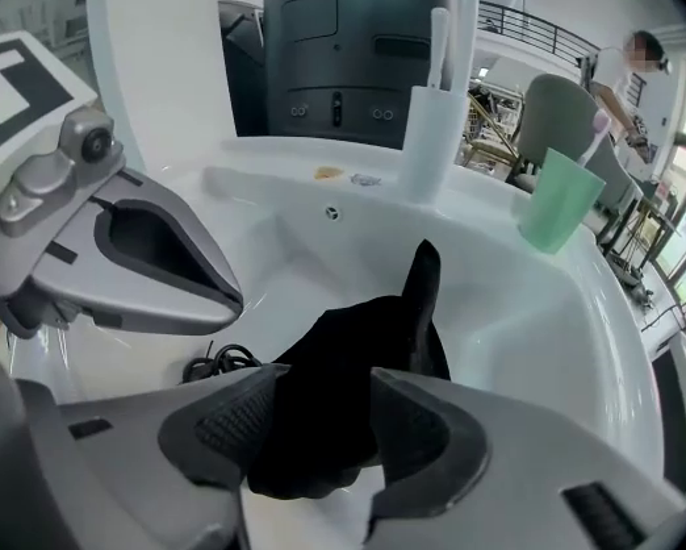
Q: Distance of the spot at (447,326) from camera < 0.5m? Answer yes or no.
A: yes
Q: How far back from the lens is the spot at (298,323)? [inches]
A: Somewhere near 10.3in.
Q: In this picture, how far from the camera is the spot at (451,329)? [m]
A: It's 0.248m away.
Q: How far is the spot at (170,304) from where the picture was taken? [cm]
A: Roughly 6.9cm from the viewpoint.
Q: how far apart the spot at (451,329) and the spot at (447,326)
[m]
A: Approximately 0.006m.
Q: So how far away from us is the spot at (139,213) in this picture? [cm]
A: 7.2cm, roughly.
